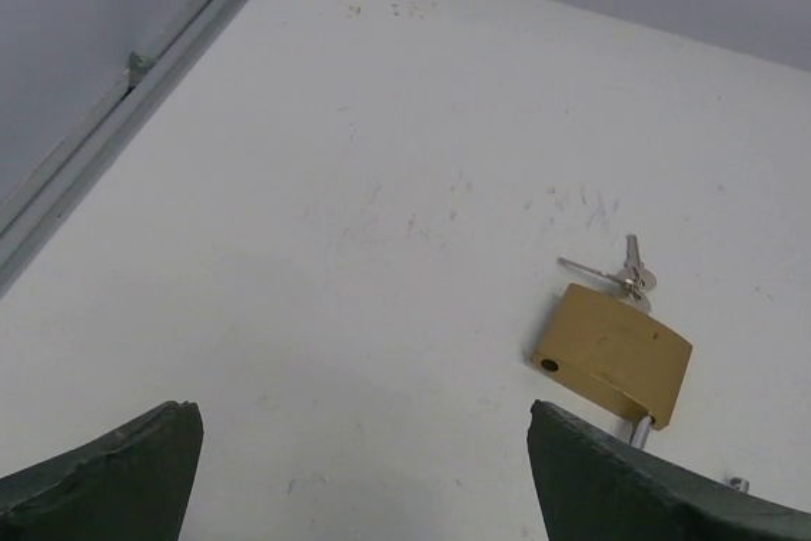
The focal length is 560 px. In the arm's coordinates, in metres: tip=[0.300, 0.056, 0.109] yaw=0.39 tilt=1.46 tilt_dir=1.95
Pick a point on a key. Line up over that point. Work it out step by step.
Key: pixel (635, 274)
Where the gripper would land: (334, 517)
Gap right in the picture ≈ 0.159 m
Gap up in the picture ≈ 0.138 m
Picture right, in the arm's axes = (cos(yaw), sin(yaw)) = (cos(0.39), sin(0.39)) = (0.925, 0.380)
Picture up, in the arm's axes = (-sin(yaw), cos(yaw)) = (-0.380, 0.925)
Move = gap right · picture right + gap up · picture up = 0.159 · (0.925, 0.380) + 0.138 · (-0.380, 0.925) = (0.095, 0.188) m
New position = tip + move = (0.300, 0.056) + (0.095, 0.188) = (0.395, 0.244) m
Length of the move = √(0.095² + 0.188²) = 0.211 m
Lined up before moving (within 0.02 m)? 0.211 ≥ 0.02, so no
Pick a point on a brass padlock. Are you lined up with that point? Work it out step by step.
Brass padlock: pixel (610, 352)
Where the gripper would land: (334, 517)
Gap right in the picture ≈ 0.124 m
Gap up in the picture ≈ 0.076 m
Picture right, in the arm's axes = (cos(yaw), sin(yaw)) = (cos(0.39), sin(0.39)) = (0.925, 0.380)
Picture up, in the arm's axes = (-sin(yaw), cos(yaw)) = (-0.380, 0.925)
Move = gap right · picture right + gap up · picture up = 0.124 · (0.925, 0.380) + 0.076 · (-0.380, 0.925) = (0.086, 0.117) m
New position = tip + move = (0.300, 0.056) + (0.086, 0.117) = (0.386, 0.173) m
Length of the move = √(0.086² + 0.117²) = 0.145 m
Lined up (within 0.02 m)? 0.145 ≥ 0.02, so no
